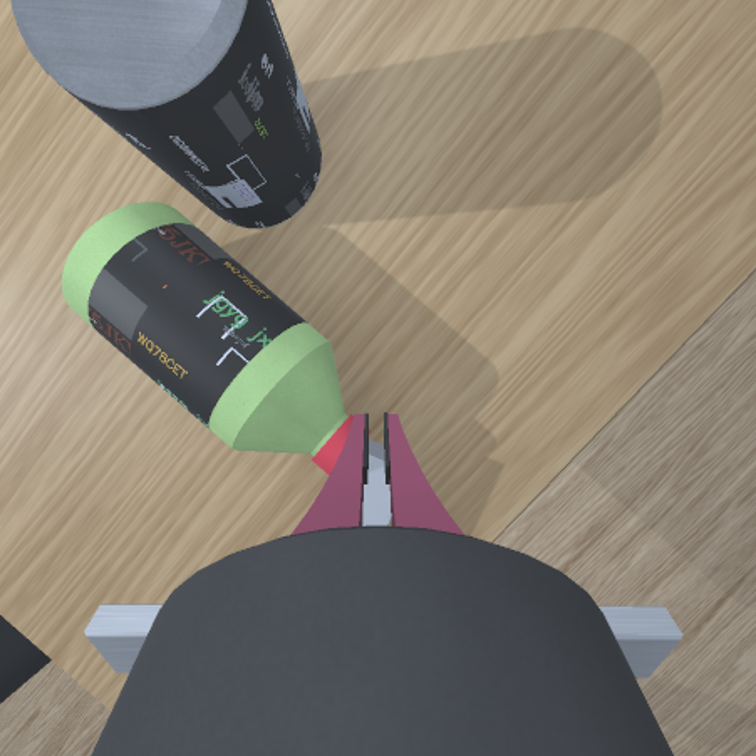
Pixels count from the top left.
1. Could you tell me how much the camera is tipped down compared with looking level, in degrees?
86 deg
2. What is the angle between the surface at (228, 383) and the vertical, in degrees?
86 deg
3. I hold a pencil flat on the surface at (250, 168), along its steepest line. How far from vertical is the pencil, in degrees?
0 deg
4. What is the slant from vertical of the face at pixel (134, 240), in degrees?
62 deg
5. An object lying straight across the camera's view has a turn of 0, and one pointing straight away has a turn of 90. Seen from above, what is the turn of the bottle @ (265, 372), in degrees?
41 deg
